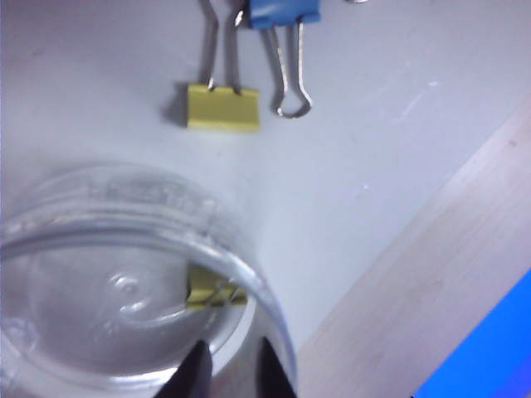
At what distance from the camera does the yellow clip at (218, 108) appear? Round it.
Close to 13 cm.

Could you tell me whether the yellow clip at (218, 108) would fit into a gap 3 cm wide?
Yes.

